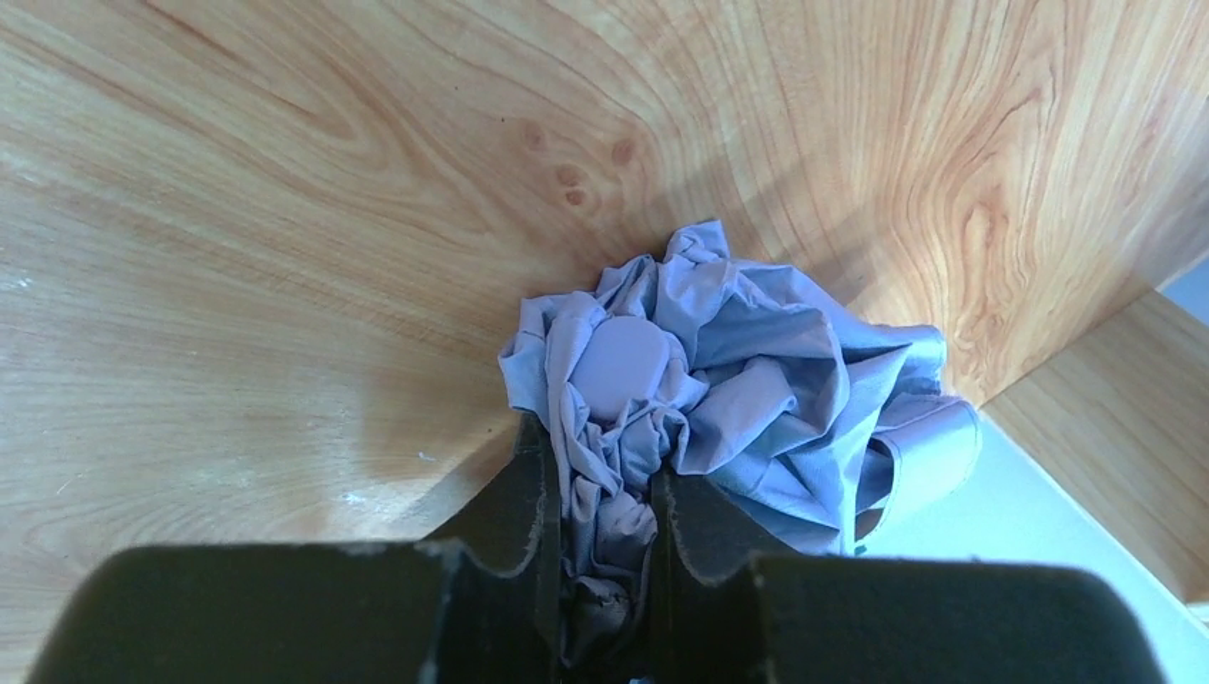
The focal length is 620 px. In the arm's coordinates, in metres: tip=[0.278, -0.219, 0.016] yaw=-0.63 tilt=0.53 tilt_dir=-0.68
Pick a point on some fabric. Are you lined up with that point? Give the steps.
Fabric: at (794, 406)
Spot straight below the gripper: (583, 379)
Offset right in the picture ≈ 0.027 m
Offset up in the picture ≈ 0.024 m, ignoring height (the point only appears below the landing spot because of the viewpoint)
Picture right, in the arm's axes = (cos(yaw), sin(yaw)) = (cos(-0.63), sin(-0.63)) = (0.808, -0.589)
Picture up, in the arm's axes = (-sin(yaw), cos(yaw)) = (0.589, 0.808)
Move = offset right × picture right + offset up × picture up = 0.027 × (0.808, -0.589) + 0.024 × (0.589, 0.808) = (0.036, 0.003) m
Target = tip + move = (0.278, -0.219) + (0.036, 0.003) = (0.314, -0.216) m
Length of the move = √(0.036² + 0.003²) = 0.036 m
Lined up (within 0.02 m)? 0.036 ≥ 0.02, so no
